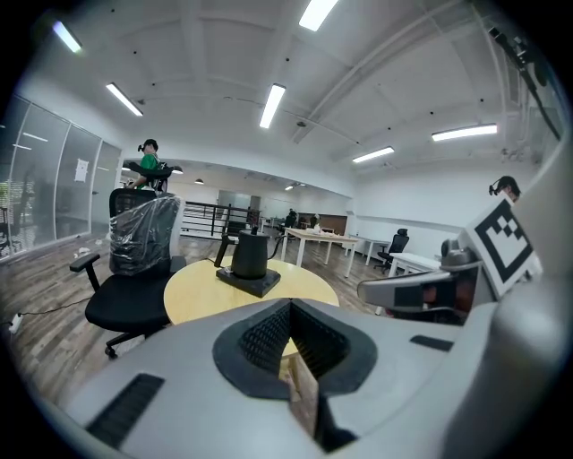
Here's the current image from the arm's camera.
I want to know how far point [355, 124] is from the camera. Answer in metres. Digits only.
2.60
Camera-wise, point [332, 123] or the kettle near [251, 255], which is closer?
kettle near [251, 255]
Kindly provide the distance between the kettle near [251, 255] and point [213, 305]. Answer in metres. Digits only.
0.19
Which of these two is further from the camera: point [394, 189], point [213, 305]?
point [394, 189]
